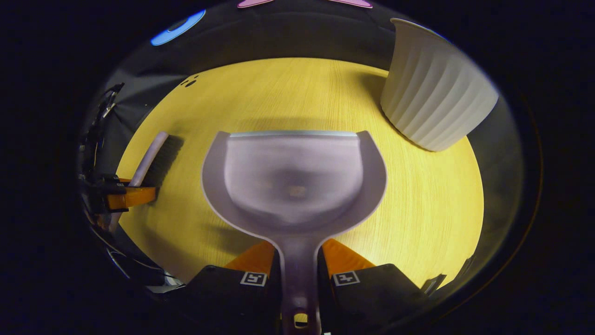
Query: How far is the spot at (358, 125) to the dustpan at (293, 177), in centimetres? Digits only.
Result: 13.8
Query: What's the 3D distance the spot at (259, 82) to the spot at (218, 118), in centimetres? Digits only.
Result: 12.4
Query: How far is the spot at (299, 146) from where the picture was taken, in centimetres? Digits only.
Result: 18.0
Query: What's the depth of the dustpan at (293, 177) in this frame, in centimetres? Digits only.
Result: 17.2
Query: Which of these two is further from the camera: the spot at (358, 125), the spot at (259, 82)?
Result: spot at (259, 82)
